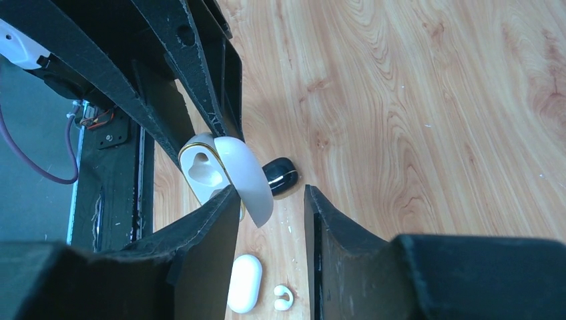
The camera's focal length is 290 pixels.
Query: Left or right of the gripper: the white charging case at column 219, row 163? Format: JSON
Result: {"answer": "left"}
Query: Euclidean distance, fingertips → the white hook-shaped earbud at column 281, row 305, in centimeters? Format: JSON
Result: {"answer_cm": 24.2}
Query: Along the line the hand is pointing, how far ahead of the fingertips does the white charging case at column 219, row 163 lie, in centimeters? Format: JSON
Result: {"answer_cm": 0.8}
